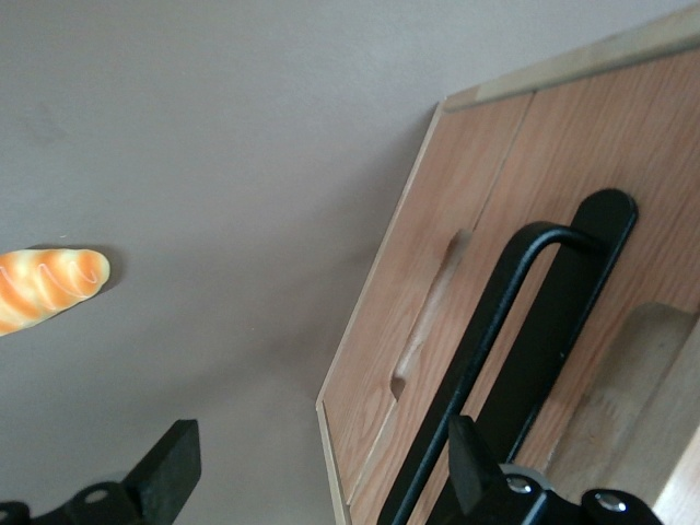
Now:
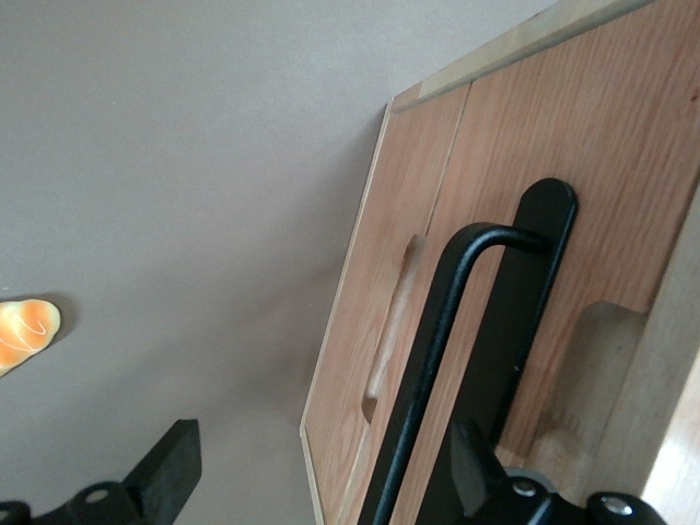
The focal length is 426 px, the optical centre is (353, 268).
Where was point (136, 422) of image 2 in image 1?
[165, 377]
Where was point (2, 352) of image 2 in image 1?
[56, 295]
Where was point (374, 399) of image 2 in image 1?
[401, 379]
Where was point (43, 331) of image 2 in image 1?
[94, 280]
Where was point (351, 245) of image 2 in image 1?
[388, 234]
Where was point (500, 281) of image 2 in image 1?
[552, 277]
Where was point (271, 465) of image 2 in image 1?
[285, 434]
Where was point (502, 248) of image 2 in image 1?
[558, 247]
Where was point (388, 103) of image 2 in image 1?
[440, 101]
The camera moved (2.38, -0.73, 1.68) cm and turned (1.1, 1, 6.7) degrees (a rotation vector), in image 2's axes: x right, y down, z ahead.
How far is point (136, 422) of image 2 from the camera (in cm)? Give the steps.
In image 1: (165, 377)
Lens distortion: small
Corrected for the turn = (165, 377) rotated by (-1.1, -1, -6.7) degrees = (170, 409)
Disparity in x = 170 − 136 = 34 px
Pixels from centre = 170 − 353 = -183 px
Depth = (focal length × move right − pixels from centre × move ahead) ÷ disparity = (426 × 2.38 − (-183) × 1.68) ÷ 34 = (1013.88 − (-307.44)) ÷ 34 = 1321.32 ÷ 34 = 38.9 cm
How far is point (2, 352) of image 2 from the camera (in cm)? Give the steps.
In image 1: (56, 295)
Lens distortion: small
Corrected for the turn = (56, 295) rotated by (-1.1, -1, -6.7) degrees = (50, 339)
Disparity in x = 50 − 2 = 48 px
Pixels from centre = 50 − 353 = -303 px
Depth = (focal length × move right − pixels from centre × move ahead) ÷ disparity = (426 × 2.38 − (-303) × 1.68) ÷ 48 = (1013.88 − (-509.04)) ÷ 48 = 1522.92 ÷ 48 = 31.7 cm
